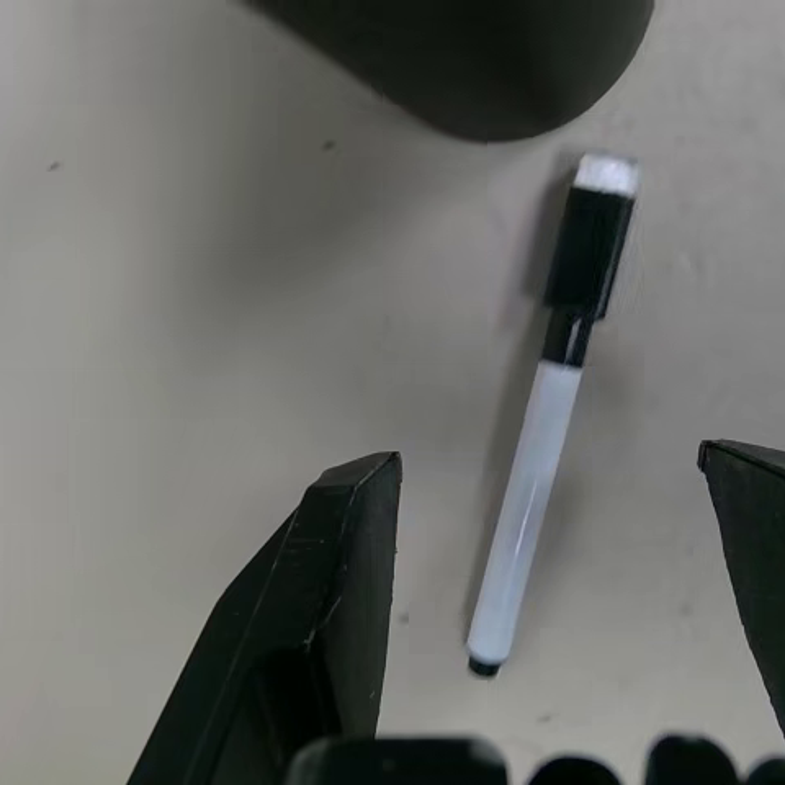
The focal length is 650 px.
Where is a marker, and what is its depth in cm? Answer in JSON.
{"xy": [602, 197], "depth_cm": 11.8}
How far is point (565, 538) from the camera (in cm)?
13.5
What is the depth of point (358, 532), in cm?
7.6
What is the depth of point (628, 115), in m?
0.12
